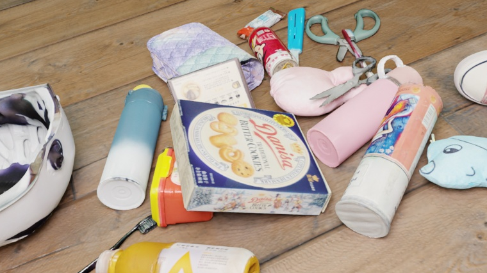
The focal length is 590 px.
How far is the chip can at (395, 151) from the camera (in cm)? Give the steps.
Edges: (419, 85), (356, 232)
Physical span parallel to the image plane ≈ 21.1 cm
Span in the image = √((419 - 356)² + (232 - 85)²) = 160 px
Depth = focal length × physical span / span in the image = 590 × 21.1 / 160 = 77.8 cm
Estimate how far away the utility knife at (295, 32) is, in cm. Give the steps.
Edges: (302, 7), (298, 64)
Physical span parallel to the image plane ≈ 10.7 cm
Span in the image = √((302 - 298)² + (64 - 7)²) = 57 px
Depth = focal length × physical span / span in the image = 590 × 10.7 / 57 = 110.8 cm
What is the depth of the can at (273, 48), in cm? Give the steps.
Edges: (256, 28), (283, 69)
Physical span parallel to the image plane ≈ 8.6 cm
Span in the image = √((283 - 256)² + (69 - 28)²) = 49 px
Depth = focal length × physical span / span in the image = 590 × 8.6 / 49 = 103.6 cm
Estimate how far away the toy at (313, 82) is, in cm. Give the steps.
Edges: (269, 85), (367, 85)
Physical span parallel to the image plane ≈ 15.6 cm
Span in the image = 367 - 269 = 98 px
Depth = focal length × physical span / span in the image = 590 × 15.6 / 98 = 93.9 cm
